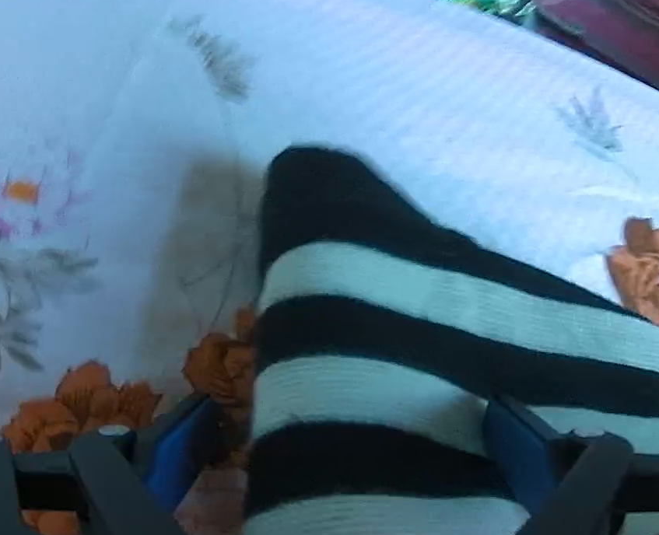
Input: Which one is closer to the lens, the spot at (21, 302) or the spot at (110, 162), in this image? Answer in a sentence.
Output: Of the spot at (21, 302) and the spot at (110, 162), the one in front from the camera's view is the spot at (21, 302).
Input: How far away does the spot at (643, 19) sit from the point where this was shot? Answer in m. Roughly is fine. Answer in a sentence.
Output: The spot at (643, 19) has a depth from the camera of 0.75 m.
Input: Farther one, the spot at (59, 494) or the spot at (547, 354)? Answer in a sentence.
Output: Between the spot at (59, 494) and the spot at (547, 354), the one lying at greater depth is the spot at (547, 354).
